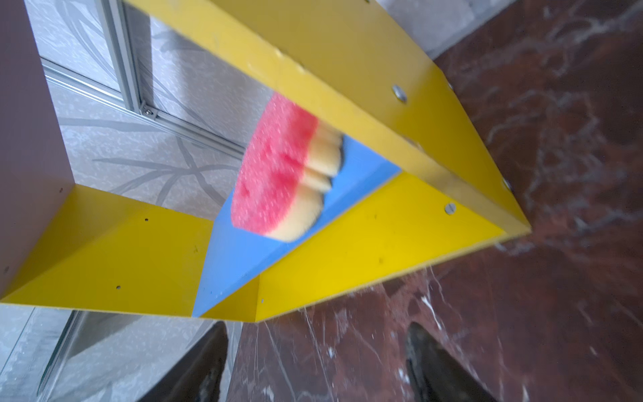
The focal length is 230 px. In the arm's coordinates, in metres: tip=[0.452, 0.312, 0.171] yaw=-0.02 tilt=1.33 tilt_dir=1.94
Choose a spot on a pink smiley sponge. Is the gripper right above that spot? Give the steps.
Pink smiley sponge: at (293, 154)
Where the gripper would land: (493, 352)
Offset right in the picture ≈ 0.014 m (as if seen from straight overhead; perspective puts the point's pixel left of the landing spot)
Offset up in the picture ≈ 0.077 m
Picture right, in the arm's axes = (cos(yaw), sin(yaw)) = (cos(-0.02), sin(-0.02)) = (1.000, -0.020)
Picture up, in the arm's axes = (-sin(yaw), cos(yaw)) = (0.020, 1.000)
Move = offset right * picture right + offset up * picture up = 0.014 * (1.000, -0.020) + 0.077 * (0.020, 1.000) = (0.016, 0.077) m
Target = tip + move = (0.452, 0.312) + (0.016, 0.077) = (0.468, 0.389) m
Distance to move = sqrt(0.016^2 + 0.077^2) = 0.079 m
Lined up (within 0.02 m)? 0.079 >= 0.02, so no
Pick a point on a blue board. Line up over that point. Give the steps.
Blue board: at (242, 253)
Where the gripper would land: (493, 352)
Offset right in the picture ≈ -0.157 m
Offset up in the picture ≈ 0.099 m
Picture right, in the arm's axes = (cos(yaw), sin(yaw)) = (cos(-0.02), sin(-0.02)) = (1.000, -0.020)
Picture up, in the arm's axes = (-sin(yaw), cos(yaw)) = (0.020, 1.000)
Move = offset right * picture right + offset up * picture up = -0.157 * (1.000, -0.020) + 0.099 * (0.020, 1.000) = (-0.155, 0.102) m
Target = tip + move = (0.452, 0.312) + (-0.155, 0.102) = (0.297, 0.414) m
Distance to move = sqrt((-0.155)^2 + 0.102^2) = 0.186 m
Lined up before moving (within 0.02 m)? 0.186 >= 0.02, so no
